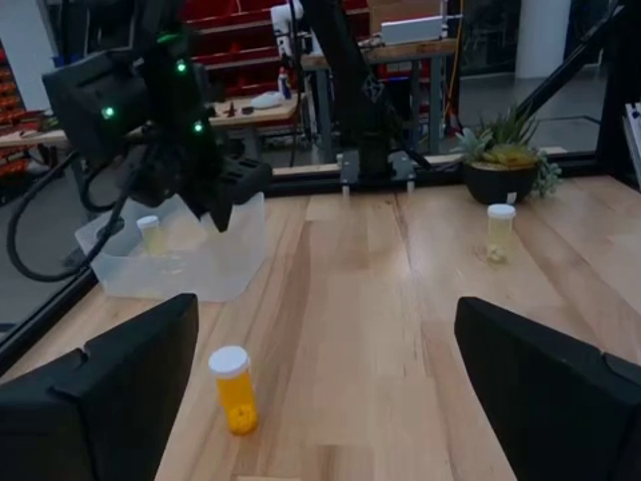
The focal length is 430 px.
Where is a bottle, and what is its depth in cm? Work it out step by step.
Position in the image: (230, 358)
Opposite edges: (219, 395), (251, 385)
Apparent size = √((251 - 219)² + (395 - 385)²) = 34 px
Real size ≈ 2.2 cm
Depth = focal length × real size / apparent size = 430 × 2.2 / 34 = 27.8 cm
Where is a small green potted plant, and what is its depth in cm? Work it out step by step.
Position in the image: (509, 169)
Opposite edges: (489, 121), (522, 200)
Apparent size = √((522 - 489)² + (200 - 121)²) = 86 px
Real size ≈ 12.6 cm
Depth = focal length × real size / apparent size = 430 × 12.6 / 86 = 63.0 cm
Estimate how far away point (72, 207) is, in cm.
374.5
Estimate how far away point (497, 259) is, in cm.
47.9
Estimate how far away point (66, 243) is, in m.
3.007
